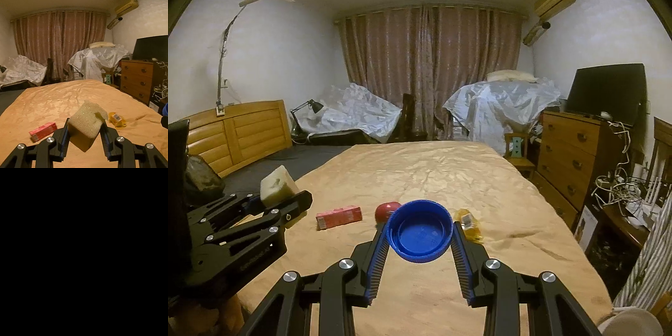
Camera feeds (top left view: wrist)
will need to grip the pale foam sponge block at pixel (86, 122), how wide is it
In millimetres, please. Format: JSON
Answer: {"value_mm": 28}
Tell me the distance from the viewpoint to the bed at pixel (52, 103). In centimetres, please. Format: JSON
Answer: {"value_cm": 74.0}
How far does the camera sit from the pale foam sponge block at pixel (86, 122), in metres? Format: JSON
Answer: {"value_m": 0.083}
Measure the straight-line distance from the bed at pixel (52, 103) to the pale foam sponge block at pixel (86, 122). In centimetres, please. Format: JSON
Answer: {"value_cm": 70.6}
